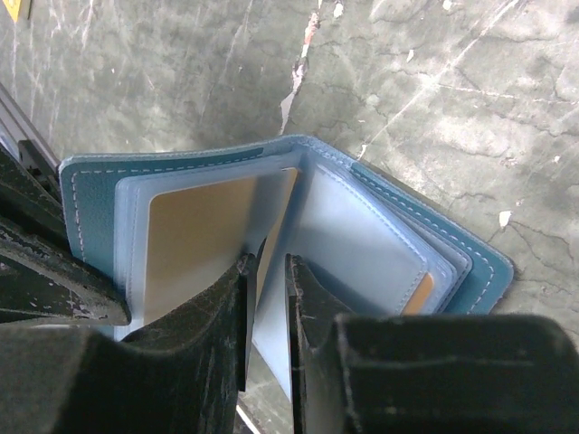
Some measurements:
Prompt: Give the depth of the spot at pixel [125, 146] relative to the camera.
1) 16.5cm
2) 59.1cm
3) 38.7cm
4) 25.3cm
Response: 4)

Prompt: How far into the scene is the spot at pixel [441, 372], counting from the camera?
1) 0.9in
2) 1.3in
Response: 2)

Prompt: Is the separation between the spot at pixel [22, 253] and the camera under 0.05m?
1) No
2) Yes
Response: 1)

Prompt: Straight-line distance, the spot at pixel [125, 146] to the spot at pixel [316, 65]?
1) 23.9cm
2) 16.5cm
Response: 2)

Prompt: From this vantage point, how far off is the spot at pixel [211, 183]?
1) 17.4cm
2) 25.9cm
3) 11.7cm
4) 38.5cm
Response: 3)

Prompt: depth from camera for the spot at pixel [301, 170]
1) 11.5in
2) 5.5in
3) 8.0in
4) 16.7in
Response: 2)

